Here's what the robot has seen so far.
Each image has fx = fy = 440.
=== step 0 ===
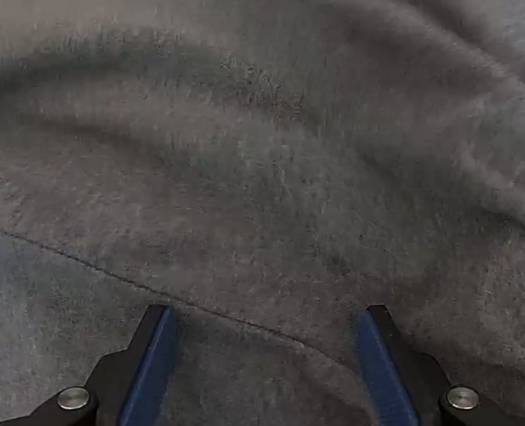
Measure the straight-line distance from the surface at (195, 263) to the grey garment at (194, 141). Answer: Around 1.4 inches
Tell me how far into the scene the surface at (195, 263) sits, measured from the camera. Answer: Around 4.9 inches
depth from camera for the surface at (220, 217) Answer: Around 5.0 inches
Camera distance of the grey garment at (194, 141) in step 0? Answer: Around 5.1 inches
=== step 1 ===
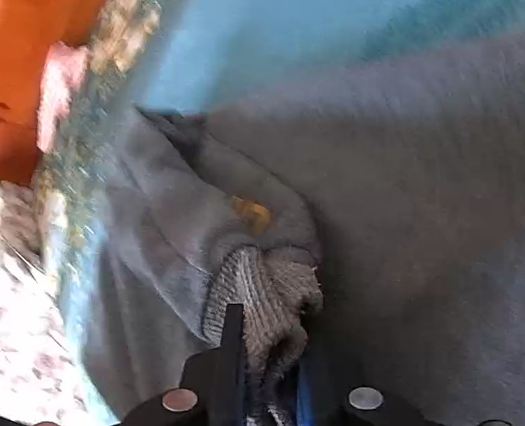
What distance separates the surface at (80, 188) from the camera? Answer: Around 20.9 inches
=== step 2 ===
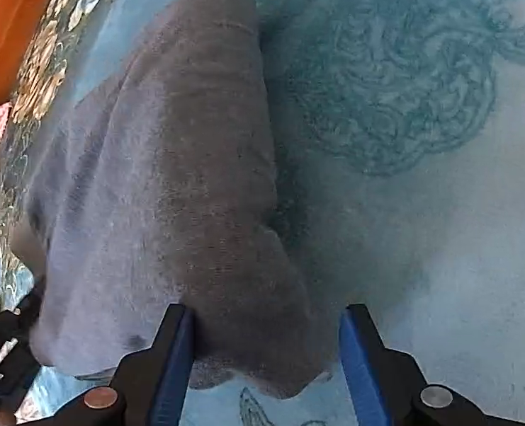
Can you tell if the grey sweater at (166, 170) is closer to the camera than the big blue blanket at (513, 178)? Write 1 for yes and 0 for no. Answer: 0
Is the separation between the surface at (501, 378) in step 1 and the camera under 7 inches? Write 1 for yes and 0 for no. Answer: 1
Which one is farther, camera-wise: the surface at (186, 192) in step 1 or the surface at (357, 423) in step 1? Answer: The surface at (186, 192) in step 1
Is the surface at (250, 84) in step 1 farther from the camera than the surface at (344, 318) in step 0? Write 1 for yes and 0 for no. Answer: 1
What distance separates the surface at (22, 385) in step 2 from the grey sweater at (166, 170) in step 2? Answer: Around 10.5 inches
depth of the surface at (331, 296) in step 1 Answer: Around 6.1 inches
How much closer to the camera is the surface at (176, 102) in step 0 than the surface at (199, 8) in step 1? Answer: 9.8 inches
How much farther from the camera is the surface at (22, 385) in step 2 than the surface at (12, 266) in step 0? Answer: 6.7 inches
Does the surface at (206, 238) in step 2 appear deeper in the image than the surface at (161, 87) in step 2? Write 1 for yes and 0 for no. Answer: 0
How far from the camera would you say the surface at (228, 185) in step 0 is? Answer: Around 5.0 inches
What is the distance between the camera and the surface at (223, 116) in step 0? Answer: Around 5.1 inches
